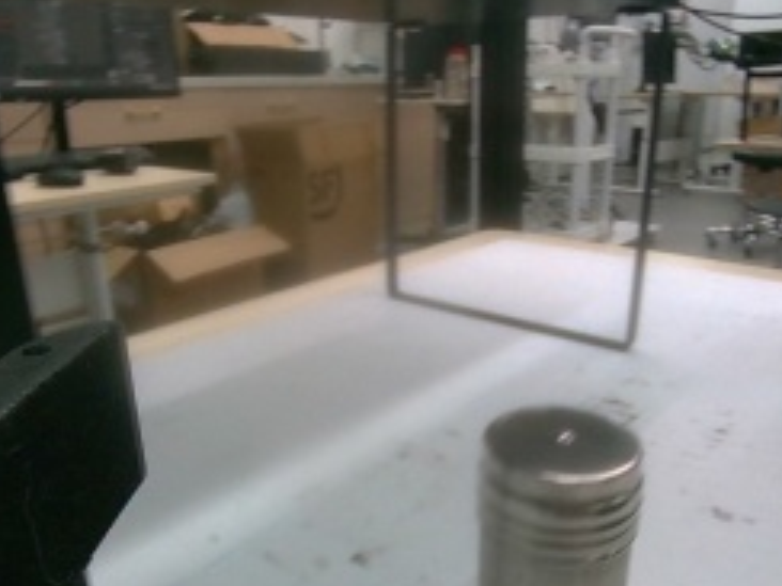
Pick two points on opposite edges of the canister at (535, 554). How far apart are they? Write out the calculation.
Real span ≈ 3.7 cm
Edges: (479, 551), (629, 559)
Apparent span = √((629 - 479)² + (559 - 551)²) = 150 px
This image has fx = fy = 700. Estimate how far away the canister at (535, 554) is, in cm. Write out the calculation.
Distance = focal length × real span / apparent span = 700 × 3.7 / 150 = 17.3 cm
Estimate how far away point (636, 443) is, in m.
0.174
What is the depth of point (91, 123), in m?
2.394
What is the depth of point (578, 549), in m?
0.163
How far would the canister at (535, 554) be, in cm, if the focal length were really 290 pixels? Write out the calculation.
Distance = focal length × real span / apparent span = 290 × 3.7 / 150 = 7.2 cm
